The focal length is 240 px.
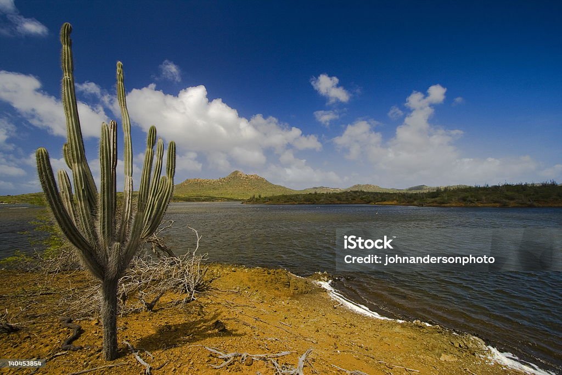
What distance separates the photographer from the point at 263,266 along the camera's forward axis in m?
14.3

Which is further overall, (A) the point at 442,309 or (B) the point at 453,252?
(B) the point at 453,252

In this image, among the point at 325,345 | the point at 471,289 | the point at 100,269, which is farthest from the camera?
the point at 471,289

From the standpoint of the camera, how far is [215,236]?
24.9m

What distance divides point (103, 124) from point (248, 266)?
11675 mm

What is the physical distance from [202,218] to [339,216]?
87.3 feet

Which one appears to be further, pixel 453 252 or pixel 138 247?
pixel 453 252

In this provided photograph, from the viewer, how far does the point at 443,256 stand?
16.1 metres

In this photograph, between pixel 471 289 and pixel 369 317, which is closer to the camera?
pixel 369 317

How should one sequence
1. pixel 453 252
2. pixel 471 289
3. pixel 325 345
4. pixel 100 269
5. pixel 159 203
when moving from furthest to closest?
pixel 453 252 → pixel 471 289 → pixel 325 345 → pixel 159 203 → pixel 100 269

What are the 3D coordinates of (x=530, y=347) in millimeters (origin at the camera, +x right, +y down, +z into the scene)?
(6784, 4349, 6625)

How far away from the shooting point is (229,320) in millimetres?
6230

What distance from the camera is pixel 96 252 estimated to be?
376 centimetres

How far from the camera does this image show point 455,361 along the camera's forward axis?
5.73m

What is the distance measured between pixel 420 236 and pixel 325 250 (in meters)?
11.3

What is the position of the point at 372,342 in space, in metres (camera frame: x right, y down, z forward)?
(2.36, 4.01, 6.30)

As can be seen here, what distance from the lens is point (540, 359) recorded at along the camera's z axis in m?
6.12

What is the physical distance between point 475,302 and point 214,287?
9842mm

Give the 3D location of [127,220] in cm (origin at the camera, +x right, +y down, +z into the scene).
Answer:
(-267, 57, 423)

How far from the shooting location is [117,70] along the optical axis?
4906 millimetres

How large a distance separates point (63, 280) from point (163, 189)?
337 inches

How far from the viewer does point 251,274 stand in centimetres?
1095

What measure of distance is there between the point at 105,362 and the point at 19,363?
50.7 inches
